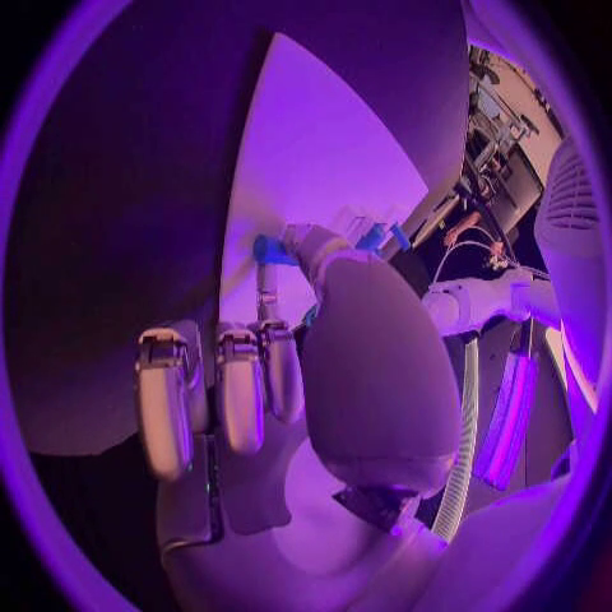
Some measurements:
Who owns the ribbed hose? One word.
Unknown
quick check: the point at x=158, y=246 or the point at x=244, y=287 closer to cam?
the point at x=158, y=246
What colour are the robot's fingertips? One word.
Blue
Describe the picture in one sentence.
A robot hand seen from its wrist reaches over a pale flat panel on a dark surface, all under purple light.
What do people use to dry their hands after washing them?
A towel
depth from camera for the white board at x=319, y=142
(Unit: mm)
82mm
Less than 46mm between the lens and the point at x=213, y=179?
no
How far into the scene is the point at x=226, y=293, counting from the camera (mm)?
137mm
